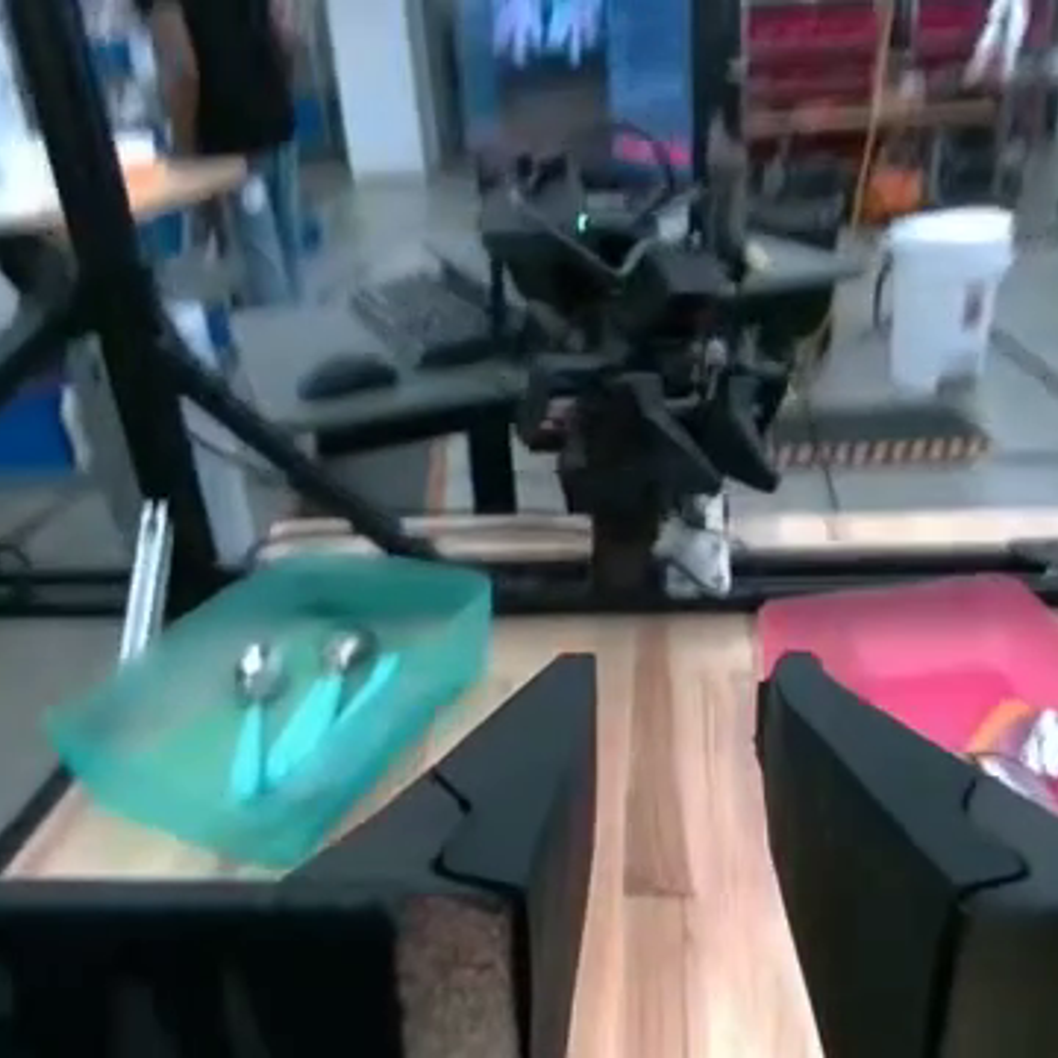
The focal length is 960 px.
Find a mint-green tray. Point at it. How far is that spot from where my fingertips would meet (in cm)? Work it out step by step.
Where the fingertips would meet: at (677, 698), depth: about 10.9 cm
Mint-green tray: at (148, 733), depth: about 66.1 cm
Forward = object depth - fingertip depth = 66.1 - 10.9 = 55.2 cm
Right of the fingertips: about -31.5 cm
Down from the fingertips: about 11.9 cm
Total distance = sqrt(forward^2 + right^2 + down^2) = sqrt(55.2^2 + (-31.5)^2 + 11.9^2) = 64.7 cm
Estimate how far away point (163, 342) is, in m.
0.700
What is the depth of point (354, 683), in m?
0.704
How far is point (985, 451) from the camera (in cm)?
295.8
